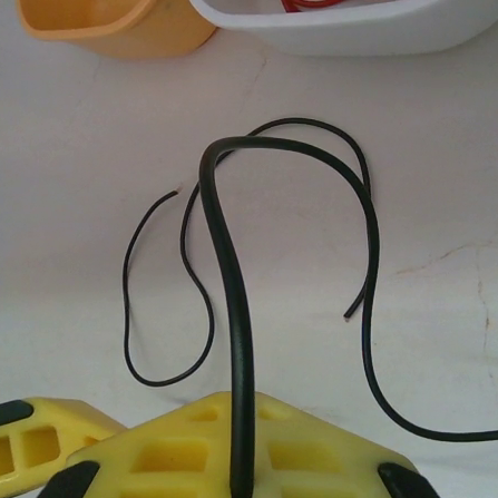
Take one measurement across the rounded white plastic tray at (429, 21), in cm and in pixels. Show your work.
Actual size ~ 12.2 cm
Opposite edges: (213, 23), (492, 23)
Apparent size = 492 - 213 = 279 px
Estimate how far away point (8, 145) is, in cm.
43.6
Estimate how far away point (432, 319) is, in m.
0.205
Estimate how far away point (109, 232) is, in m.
0.340
